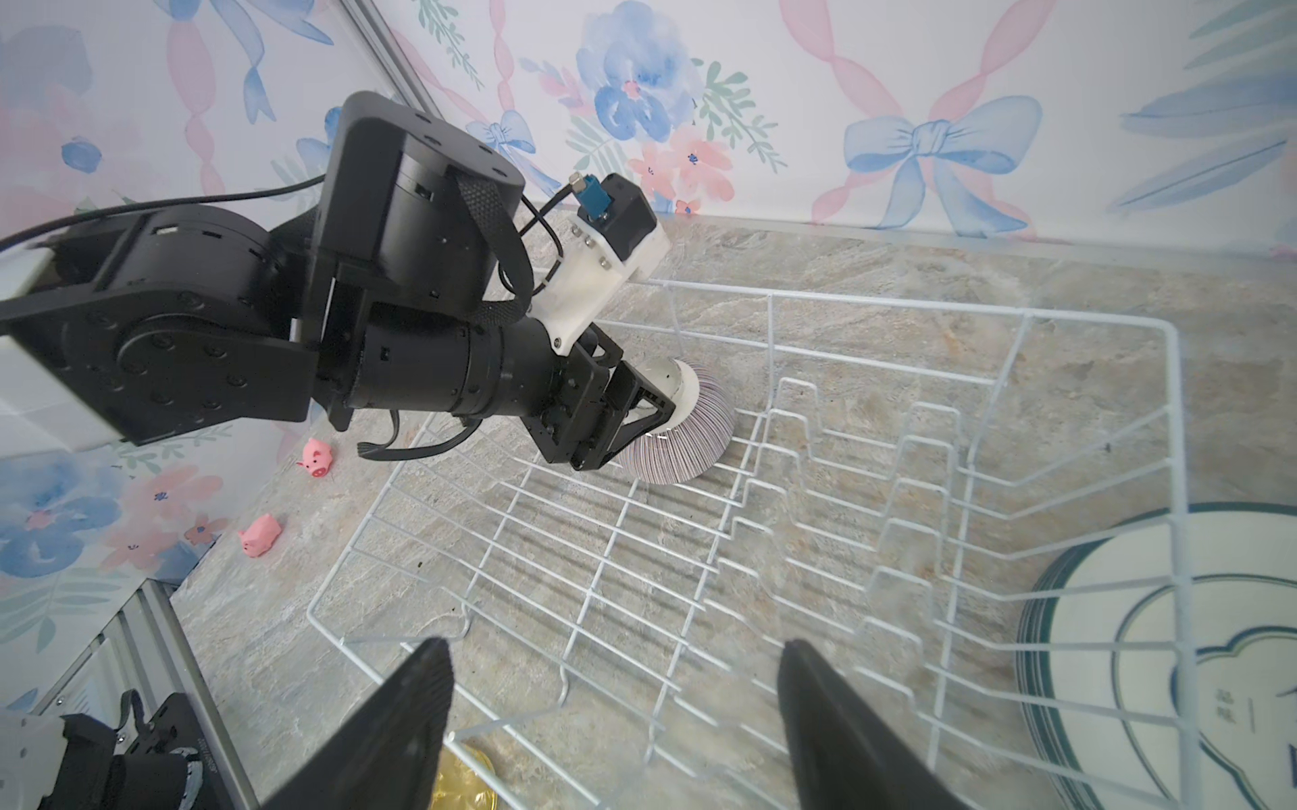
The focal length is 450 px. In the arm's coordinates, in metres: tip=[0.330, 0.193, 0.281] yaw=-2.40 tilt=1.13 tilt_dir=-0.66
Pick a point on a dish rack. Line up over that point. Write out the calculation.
Dish rack: pixel (952, 440)
Where the gripper would land: (748, 727)
Error right in the picture: about 0.181 m
Error up in the picture: about 0.164 m
Picture right, in the arm's axes = (cos(yaw), sin(yaw)) = (cos(-2.40), sin(-2.40)) = (-0.737, -0.675)
Picture up, in the arm's axes = (-sin(yaw), cos(yaw)) = (0.675, -0.737)
Move = error right * picture right + error up * picture up = 0.181 * (-0.737, -0.675) + 0.164 * (0.675, -0.737) = (-0.023, -0.243) m
Goal = tip + move = (0.330, 0.193) + (-0.023, -0.243) = (0.307, -0.050) m
Distance to move = sqrt((-0.023)^2 + (-0.243)^2) = 0.244 m
Lined up before the move (within 0.02 m)? 0.244 >= 0.02, so no
